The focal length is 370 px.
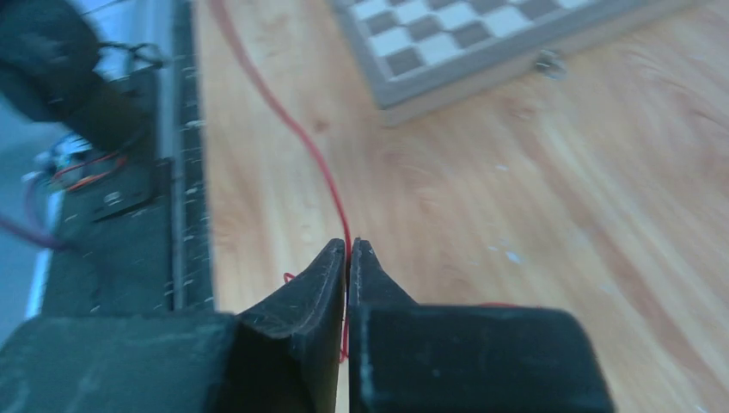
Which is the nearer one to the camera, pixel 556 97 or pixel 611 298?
pixel 611 298

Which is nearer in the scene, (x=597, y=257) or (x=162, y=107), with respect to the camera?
(x=597, y=257)

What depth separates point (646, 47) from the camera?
0.967 feet

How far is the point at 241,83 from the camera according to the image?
39.6 centimetres

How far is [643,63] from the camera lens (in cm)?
28.8

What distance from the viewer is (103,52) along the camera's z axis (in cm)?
31.8

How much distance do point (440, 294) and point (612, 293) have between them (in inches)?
3.95

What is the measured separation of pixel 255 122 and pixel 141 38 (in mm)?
268

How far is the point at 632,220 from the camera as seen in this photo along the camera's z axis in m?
0.23

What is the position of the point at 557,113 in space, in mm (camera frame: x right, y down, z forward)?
(153, -71, 285)

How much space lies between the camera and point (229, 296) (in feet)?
0.91

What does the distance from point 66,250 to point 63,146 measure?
0.14 metres

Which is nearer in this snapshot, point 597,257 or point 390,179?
point 597,257

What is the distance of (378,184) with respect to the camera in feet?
0.96

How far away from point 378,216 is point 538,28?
7.98 inches

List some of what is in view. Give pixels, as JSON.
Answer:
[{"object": "thin red-brown wire", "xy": [297, 129]}]

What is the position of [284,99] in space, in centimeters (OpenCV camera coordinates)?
(-7.6, -10.4, 36.7)

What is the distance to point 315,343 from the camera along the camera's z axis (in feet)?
0.26
